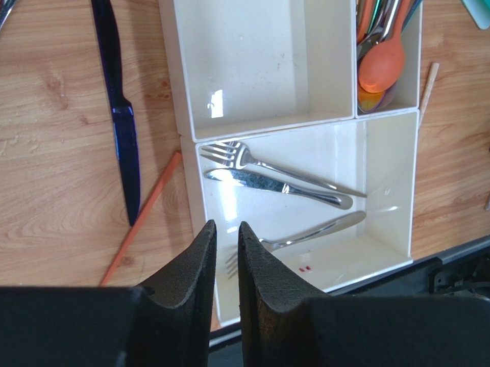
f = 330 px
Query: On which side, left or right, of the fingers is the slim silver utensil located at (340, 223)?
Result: Right
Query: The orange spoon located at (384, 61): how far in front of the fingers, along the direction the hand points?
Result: About 188 mm
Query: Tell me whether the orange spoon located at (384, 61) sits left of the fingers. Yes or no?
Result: No
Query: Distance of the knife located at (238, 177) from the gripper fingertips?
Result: About 197 mm
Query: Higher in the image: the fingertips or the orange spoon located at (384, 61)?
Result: The orange spoon located at (384, 61)
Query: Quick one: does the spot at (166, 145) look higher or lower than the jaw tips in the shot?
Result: Higher
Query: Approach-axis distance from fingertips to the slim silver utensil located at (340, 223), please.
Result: About 146 mm
